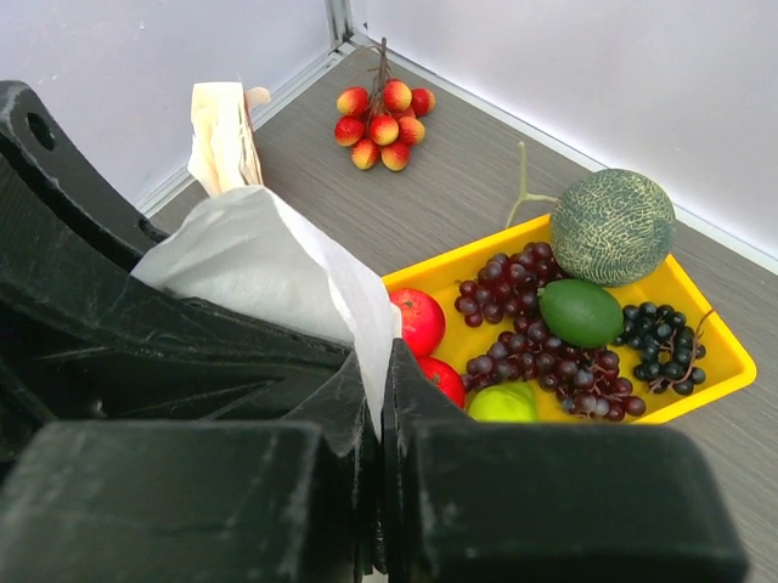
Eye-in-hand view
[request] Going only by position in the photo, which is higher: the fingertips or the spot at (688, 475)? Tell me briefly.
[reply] In the photo, the fingertips appear higher than the spot at (688, 475).
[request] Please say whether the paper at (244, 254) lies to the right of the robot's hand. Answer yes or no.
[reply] No.
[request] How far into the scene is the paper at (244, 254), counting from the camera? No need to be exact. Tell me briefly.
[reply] About 11 cm from the camera.
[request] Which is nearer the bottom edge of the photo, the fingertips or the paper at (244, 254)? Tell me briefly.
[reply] The fingertips are nearer the bottom of the photo than the paper at (244, 254).
